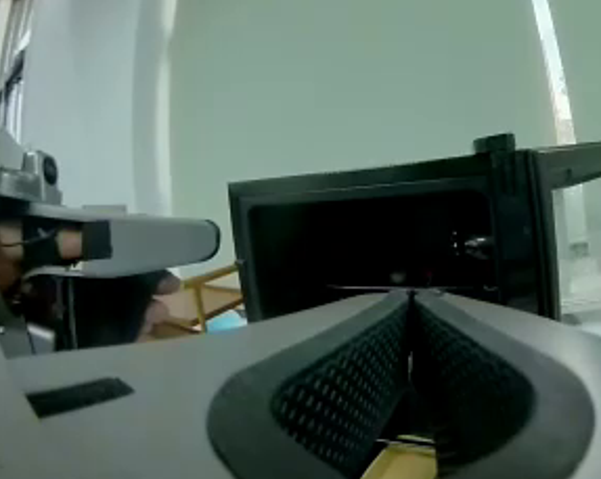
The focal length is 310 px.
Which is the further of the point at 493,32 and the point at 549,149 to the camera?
the point at 493,32

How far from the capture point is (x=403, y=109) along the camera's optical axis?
0.960 m

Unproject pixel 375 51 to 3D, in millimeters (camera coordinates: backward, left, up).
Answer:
(-954, -235, 653)

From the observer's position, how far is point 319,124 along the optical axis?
1142mm

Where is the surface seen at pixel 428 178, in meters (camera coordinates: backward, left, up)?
(-0.300, -0.127, 0.057)

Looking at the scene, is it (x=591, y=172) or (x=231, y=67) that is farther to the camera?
(x=231, y=67)

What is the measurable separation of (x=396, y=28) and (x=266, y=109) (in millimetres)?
622

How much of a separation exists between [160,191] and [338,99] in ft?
3.390

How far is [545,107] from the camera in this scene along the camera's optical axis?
2.324ft

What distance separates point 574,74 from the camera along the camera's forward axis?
619 millimetres

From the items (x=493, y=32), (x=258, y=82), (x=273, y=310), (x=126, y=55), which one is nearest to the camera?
(x=273, y=310)

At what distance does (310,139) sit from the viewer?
3.859ft

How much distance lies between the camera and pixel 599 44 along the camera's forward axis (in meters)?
0.541

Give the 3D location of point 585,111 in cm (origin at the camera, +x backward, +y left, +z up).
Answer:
(-63.8, -84.8, 33.5)

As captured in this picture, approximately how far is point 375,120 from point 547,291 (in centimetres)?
93.4

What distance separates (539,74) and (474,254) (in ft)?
2.673

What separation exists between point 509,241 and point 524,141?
80.4 centimetres

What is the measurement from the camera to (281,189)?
0.415 m

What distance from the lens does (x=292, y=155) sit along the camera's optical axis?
123.7 centimetres

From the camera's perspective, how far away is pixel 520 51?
69.5 cm

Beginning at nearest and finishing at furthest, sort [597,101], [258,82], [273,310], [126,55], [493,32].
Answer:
[273,310] → [597,101] → [493,32] → [258,82] → [126,55]

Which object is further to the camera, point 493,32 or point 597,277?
point 493,32

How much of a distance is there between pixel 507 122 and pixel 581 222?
70.3cm
